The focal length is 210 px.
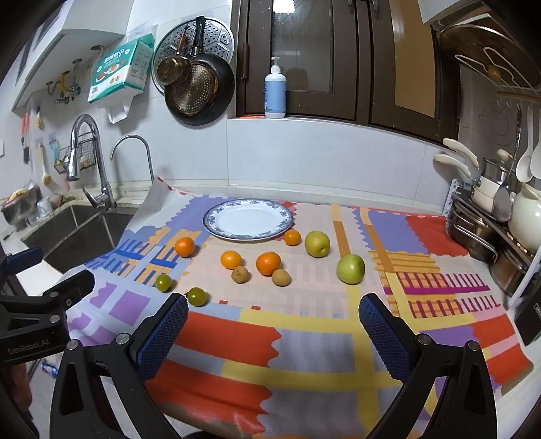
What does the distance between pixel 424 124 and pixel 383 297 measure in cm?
56.6

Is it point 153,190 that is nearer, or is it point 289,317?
point 289,317

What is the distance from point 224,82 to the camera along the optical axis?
431 millimetres

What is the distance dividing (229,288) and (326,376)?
195 mm

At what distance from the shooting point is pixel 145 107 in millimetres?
506

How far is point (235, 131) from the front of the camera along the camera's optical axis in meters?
0.529

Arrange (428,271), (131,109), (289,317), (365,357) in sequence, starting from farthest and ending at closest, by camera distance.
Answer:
(131,109) → (428,271) → (289,317) → (365,357)

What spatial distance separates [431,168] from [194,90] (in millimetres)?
717

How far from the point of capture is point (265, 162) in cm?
56.7

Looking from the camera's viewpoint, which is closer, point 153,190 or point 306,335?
point 306,335

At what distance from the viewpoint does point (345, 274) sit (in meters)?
0.313

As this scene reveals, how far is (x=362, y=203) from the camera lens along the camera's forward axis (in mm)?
565

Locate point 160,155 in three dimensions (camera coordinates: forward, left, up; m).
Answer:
(0.593, 0.382, 0.258)

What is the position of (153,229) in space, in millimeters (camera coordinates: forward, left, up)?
(468, 305, 8)

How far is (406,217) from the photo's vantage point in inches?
21.13

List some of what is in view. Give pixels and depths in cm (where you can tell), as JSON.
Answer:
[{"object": "soap bottle", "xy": [276, 89], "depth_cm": 45.8}, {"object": "steel sink", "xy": [81, 230]}, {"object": "colourful cloth", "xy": [304, 324], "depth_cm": 26.1}]

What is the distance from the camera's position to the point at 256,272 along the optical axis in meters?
0.350

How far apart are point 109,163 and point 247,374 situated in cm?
90.1
